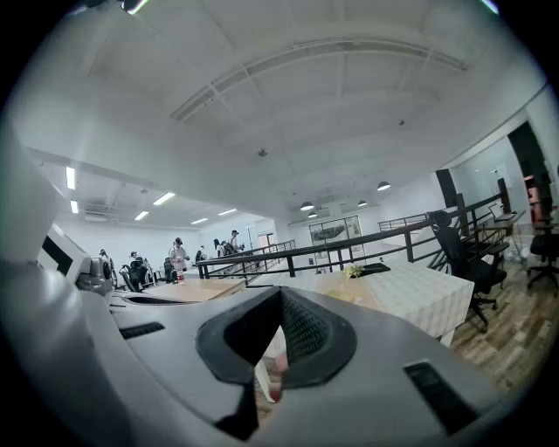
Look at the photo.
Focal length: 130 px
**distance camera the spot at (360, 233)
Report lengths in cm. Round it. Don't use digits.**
Five hundred sixty-eight centimetres.

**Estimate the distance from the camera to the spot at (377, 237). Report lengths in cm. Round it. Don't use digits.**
One hundred twenty-six centimetres.

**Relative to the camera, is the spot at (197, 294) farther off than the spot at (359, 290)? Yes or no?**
Yes.

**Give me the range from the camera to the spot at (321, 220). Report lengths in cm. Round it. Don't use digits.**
Six hundred eighteen centimetres.

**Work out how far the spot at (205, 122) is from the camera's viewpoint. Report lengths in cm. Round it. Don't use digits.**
Two hundred seven centimetres.

